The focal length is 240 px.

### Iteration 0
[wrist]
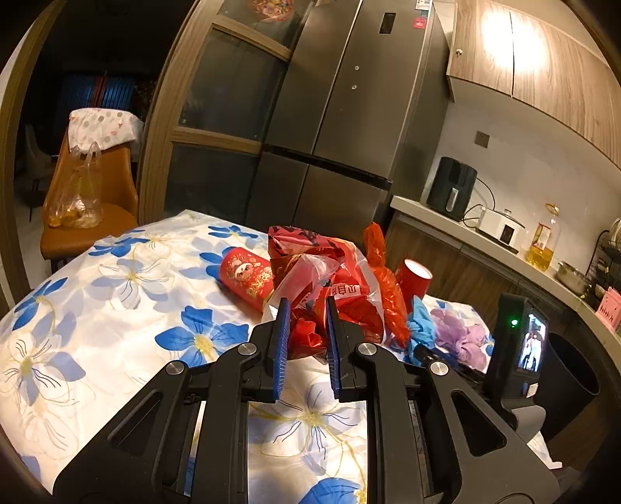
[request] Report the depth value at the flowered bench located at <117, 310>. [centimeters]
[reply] 17.4 cm

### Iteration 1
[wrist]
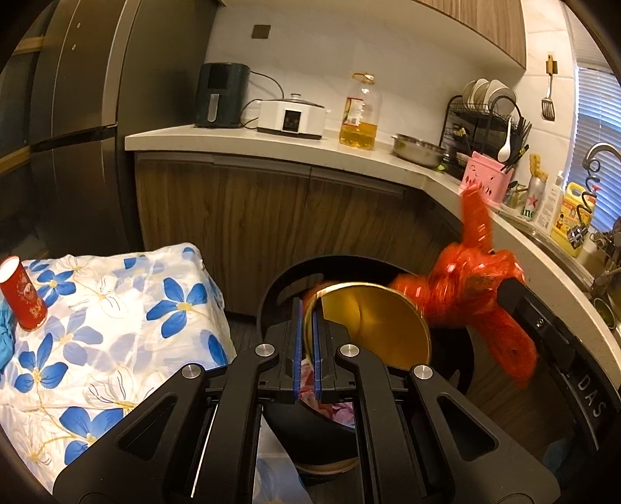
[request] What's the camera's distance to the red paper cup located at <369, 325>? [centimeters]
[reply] 13.7 cm
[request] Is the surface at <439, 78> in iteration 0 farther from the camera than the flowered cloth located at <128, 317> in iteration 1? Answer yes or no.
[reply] yes
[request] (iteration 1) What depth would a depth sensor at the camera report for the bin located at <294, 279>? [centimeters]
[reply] 26.8 cm
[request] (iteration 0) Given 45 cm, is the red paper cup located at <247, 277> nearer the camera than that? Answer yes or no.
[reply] yes
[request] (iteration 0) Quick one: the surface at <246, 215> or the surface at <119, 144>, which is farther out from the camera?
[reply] the surface at <246, 215>
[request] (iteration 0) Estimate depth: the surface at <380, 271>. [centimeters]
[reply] 27.8 cm
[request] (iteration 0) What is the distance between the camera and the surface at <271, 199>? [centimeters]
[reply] 116.3 cm
